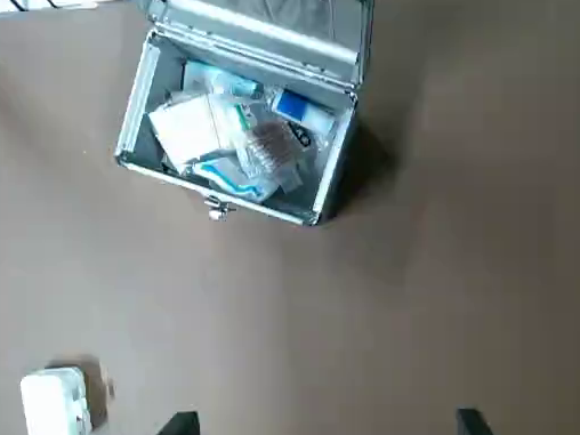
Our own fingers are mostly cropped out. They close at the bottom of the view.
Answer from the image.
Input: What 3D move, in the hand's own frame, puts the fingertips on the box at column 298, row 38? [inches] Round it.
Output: 2 in left; 10 in up; 14 in forward
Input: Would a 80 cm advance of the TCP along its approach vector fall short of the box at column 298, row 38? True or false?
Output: false
